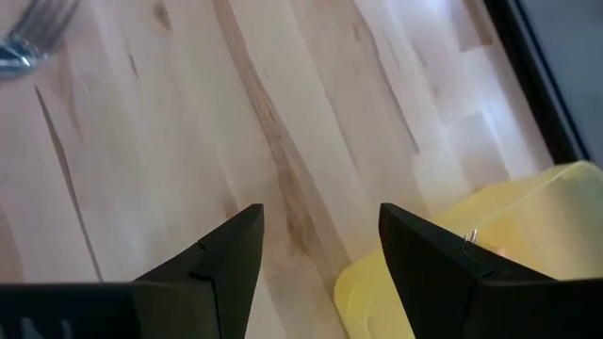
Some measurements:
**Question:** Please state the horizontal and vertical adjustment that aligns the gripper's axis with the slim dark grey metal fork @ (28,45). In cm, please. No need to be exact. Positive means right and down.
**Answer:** (-18, -6)

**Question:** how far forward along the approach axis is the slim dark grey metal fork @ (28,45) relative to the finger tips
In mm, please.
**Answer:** 105

